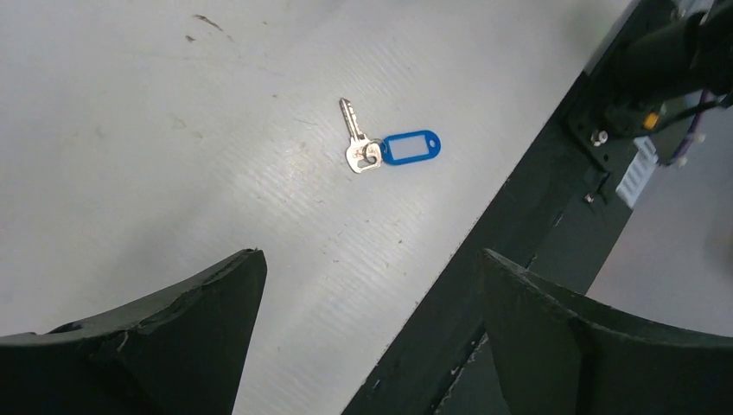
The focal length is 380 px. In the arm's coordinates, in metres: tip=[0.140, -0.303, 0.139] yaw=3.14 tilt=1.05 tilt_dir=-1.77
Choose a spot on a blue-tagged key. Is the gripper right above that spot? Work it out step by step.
Blue-tagged key: at (408, 147)
Going straight down, the gripper lands at: (318, 260)
Error right in the picture ~ 0.064 m
Error up in the picture ~ 0.083 m
Picture right, in the arm's axes = (cos(yaw), sin(yaw)) = (cos(3.14), sin(3.14)) = (-1.000, 0.002)
Picture up, in the arm's axes = (-sin(yaw), cos(yaw)) = (-0.002, -1.000)
Move = error right * picture right + error up * picture up = 0.064 * (-1.000, 0.002) + 0.083 * (-0.002, -1.000) = (-0.064, -0.083) m
Target = tip + move = (0.140, -0.303) + (-0.064, -0.083) = (0.076, -0.386) m
Length of the move = sqrt((-0.064)**2 + (-0.083)**2) = 0.105 m
Lined up (within 0.02 m)? 0.105 >= 0.02, so no
